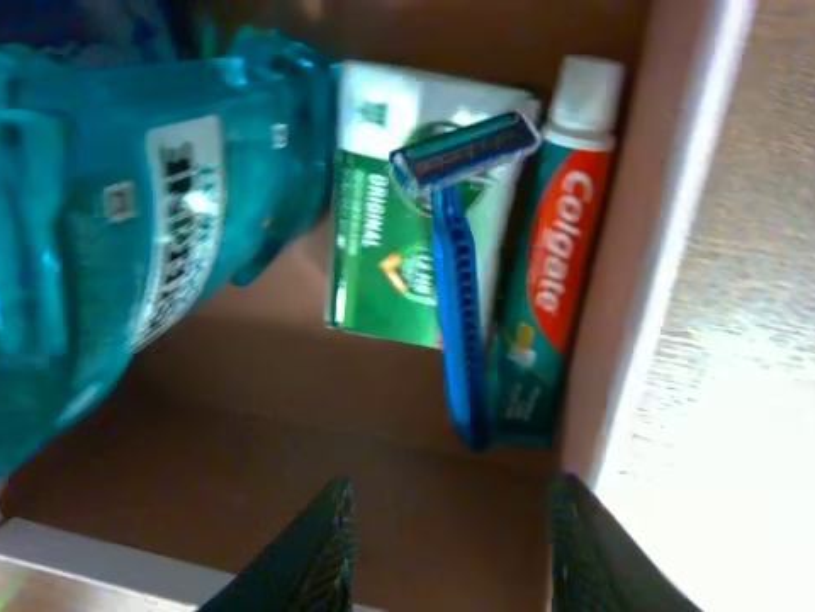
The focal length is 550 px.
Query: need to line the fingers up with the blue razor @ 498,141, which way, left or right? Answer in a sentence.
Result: In the photo, the blue razor @ 498,141 is found to the right of the gripper.
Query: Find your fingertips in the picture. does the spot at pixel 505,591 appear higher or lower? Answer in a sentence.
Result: In the picture, the spot at pixel 505,591 appears lower than the fingertips.
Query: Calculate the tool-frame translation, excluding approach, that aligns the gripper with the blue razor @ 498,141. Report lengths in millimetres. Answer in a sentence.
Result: In the end effector's frame, pointing the fingers straight at the blue razor @ 498,141 calls for a shift of 16 mm to the right and 49 mm up.
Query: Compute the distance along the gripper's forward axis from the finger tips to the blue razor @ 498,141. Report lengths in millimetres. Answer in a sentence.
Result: Along where the gripper points, the separation between its tips and the blue razor @ 498,141 is 82 mm.
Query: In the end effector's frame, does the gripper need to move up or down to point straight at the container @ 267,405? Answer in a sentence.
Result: In the tool frame, pointing straight at the container @ 267,405 requires the gripper to move down.
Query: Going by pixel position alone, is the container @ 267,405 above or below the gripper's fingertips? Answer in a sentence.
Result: In the picture, the container @ 267,405 is above the gripper's fingertips.
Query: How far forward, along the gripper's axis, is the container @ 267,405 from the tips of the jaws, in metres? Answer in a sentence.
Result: Ignoring sideways offset, the container @ 267,405 is ahead of the fingertips along the gripper's axis by 0.134 m.
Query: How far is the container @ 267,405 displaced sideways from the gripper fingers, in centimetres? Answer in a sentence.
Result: The off-center distance of the container @ 267,405 from the gripper centerline is 7.8 cm to the left.
